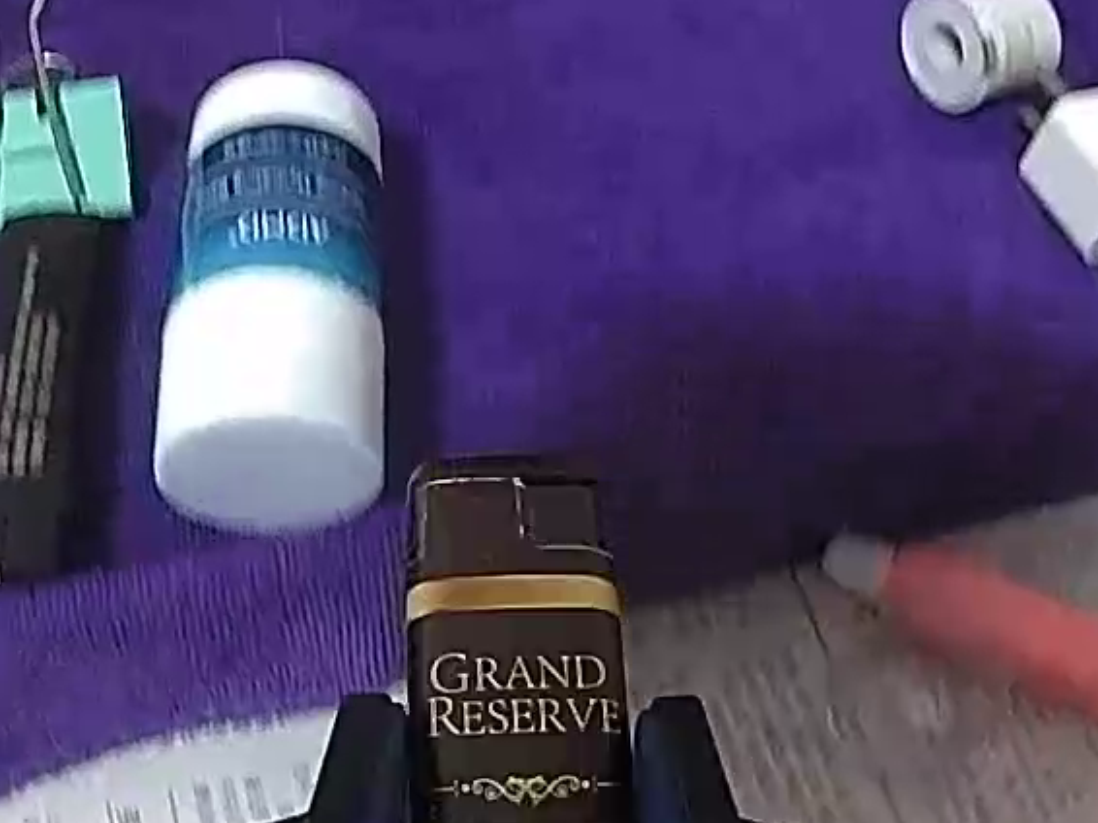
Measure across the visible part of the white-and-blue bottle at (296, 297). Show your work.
True size: about 3.4 cm
Opposite edges: (167, 297), (381, 297)
Size in pixels = 381 - 167 = 214 px
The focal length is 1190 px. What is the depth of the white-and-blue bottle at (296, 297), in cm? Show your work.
Depth = focal length * true size / size in pixels = 1190 * 3.4 / 214 = 18.9 cm
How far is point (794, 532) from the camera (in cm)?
19.3
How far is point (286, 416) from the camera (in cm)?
16.8
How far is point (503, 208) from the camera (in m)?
0.24
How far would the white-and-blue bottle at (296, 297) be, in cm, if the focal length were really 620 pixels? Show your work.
Depth = focal length * true size / size in pixels = 620 * 3.4 / 214 = 9.9 cm
